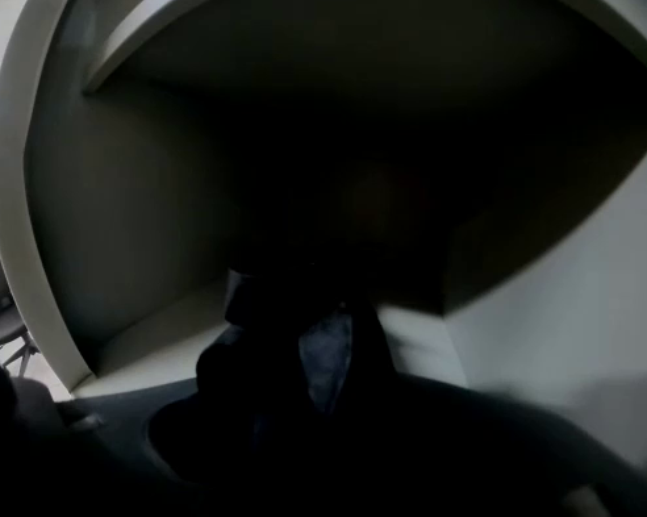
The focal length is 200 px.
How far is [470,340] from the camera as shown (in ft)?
0.49

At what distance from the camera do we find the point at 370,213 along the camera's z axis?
1.156 feet

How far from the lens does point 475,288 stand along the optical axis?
0.552 ft

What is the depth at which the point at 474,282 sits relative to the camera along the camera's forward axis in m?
0.17

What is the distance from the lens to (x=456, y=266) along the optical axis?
0.23 metres

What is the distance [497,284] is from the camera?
132 mm

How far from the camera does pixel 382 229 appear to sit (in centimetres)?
35.6

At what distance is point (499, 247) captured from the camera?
0.462 feet

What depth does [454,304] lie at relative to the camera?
0.21m
